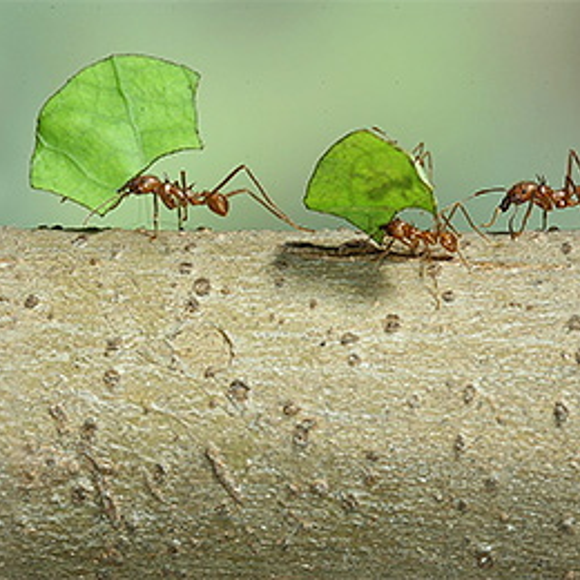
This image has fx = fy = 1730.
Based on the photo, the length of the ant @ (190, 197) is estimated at 0.016 metres.
